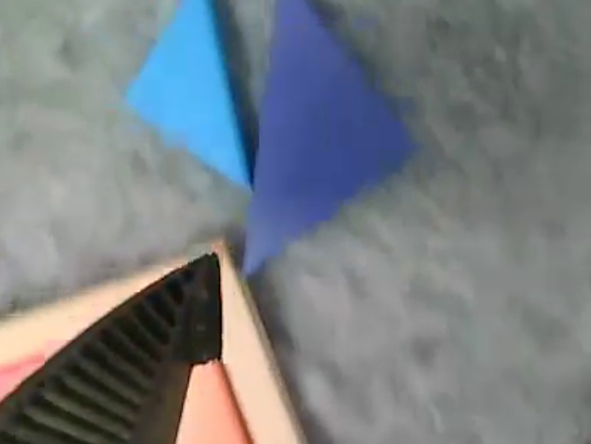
The camera sees the spot at pixel (556, 118) at a depth of 15.4 centimetres.
The distance between the lens and the spot at pixel (288, 82) is 15.0 centimetres.
Relative to the camera, the spot at pixel (207, 103) sits at a depth of 14.6 centimetres.
The spot at pixel (307, 33) appears at a camera distance of 14.8 centimetres.
The distance from the camera to the spot at pixel (69, 30) comes out to 15.3 centimetres.
